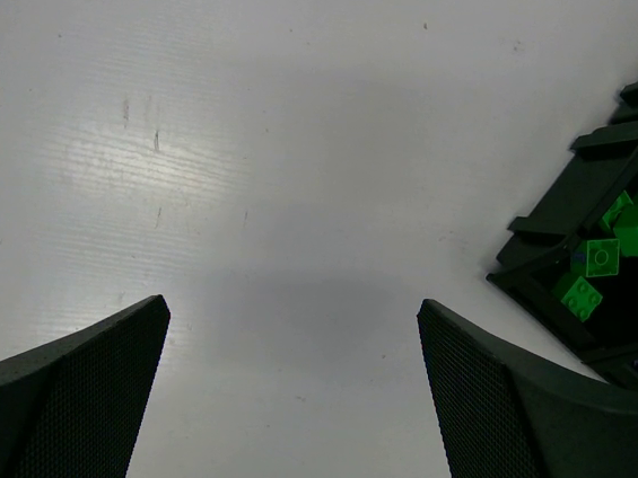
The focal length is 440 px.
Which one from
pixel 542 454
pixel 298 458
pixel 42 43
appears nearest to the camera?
pixel 542 454

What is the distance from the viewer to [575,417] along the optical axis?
6.4 centimetres

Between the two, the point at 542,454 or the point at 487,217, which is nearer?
the point at 542,454

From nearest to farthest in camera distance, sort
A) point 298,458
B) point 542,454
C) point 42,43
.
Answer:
point 542,454, point 42,43, point 298,458

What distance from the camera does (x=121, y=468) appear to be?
11.3 cm

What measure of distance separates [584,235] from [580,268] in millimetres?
84

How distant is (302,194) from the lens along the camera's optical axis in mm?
347

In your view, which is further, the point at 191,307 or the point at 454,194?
the point at 454,194

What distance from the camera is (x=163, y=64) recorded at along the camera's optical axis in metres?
0.321

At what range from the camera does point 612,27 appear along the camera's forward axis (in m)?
0.389

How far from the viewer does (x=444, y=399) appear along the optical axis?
0.400ft

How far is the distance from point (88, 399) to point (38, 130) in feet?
0.925

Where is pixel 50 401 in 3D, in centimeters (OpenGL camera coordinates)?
(-5.1, -3.1, -8.1)

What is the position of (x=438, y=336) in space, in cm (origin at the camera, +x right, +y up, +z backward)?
(3.5, -2.8, -12.8)

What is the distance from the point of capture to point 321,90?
1.130ft

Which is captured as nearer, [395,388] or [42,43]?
[42,43]

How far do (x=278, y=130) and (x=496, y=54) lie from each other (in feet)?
0.633

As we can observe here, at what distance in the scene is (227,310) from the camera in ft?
1.126

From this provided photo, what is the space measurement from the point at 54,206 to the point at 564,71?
16.67 inches

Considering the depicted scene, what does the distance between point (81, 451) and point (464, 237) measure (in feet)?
1.108

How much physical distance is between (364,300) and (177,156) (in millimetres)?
185

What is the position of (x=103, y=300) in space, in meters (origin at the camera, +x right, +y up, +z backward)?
(-0.162, -0.046, -0.325)

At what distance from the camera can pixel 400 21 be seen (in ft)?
1.156
